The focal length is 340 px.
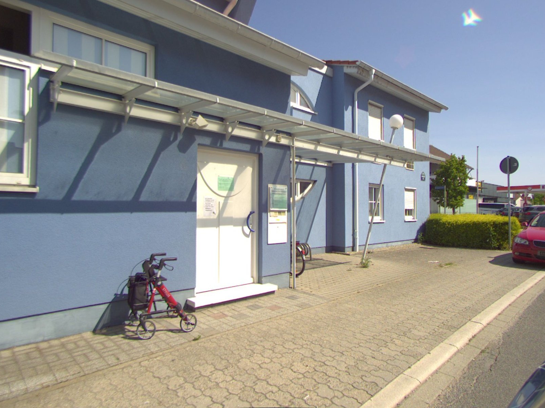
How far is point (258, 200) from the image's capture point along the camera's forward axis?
18.8ft

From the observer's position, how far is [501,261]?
29.4ft

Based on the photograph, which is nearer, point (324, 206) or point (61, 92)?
point (61, 92)

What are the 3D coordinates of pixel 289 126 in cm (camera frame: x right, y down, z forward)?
(30, -133, 600)

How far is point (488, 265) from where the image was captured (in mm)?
8284

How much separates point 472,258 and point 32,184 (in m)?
10.2

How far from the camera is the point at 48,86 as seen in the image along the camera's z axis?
3661 mm

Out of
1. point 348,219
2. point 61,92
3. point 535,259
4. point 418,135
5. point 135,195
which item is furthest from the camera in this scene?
point 418,135

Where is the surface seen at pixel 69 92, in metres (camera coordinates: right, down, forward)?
(-2.25, -1.19, 3.79)

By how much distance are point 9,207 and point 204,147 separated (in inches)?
97.0

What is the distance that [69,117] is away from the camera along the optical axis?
149 inches

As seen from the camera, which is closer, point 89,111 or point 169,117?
point 89,111

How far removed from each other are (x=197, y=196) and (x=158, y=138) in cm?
91

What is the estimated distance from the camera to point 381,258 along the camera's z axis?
30.4 feet

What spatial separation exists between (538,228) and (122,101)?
33.7ft

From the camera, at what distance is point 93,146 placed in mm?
3953

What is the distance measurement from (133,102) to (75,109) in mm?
662

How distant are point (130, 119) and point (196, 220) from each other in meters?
1.59

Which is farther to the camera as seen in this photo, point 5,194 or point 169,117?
point 169,117

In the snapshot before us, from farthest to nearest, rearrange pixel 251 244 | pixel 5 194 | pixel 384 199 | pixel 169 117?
pixel 384 199
pixel 251 244
pixel 169 117
pixel 5 194

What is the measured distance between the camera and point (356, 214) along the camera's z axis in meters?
10.7

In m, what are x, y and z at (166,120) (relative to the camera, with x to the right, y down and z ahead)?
(-1.42, -1.07, 4.52)

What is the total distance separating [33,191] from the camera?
3.55 meters
